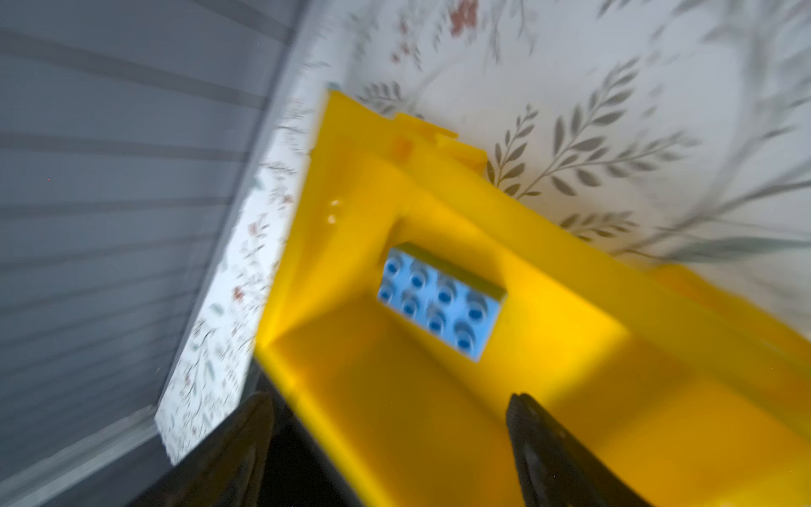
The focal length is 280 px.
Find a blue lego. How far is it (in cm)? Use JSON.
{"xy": [440, 296], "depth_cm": 14.2}
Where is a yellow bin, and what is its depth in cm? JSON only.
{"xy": [685, 404], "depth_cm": 11.3}
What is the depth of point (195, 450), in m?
0.069
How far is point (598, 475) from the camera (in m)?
0.062
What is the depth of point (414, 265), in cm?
14.9
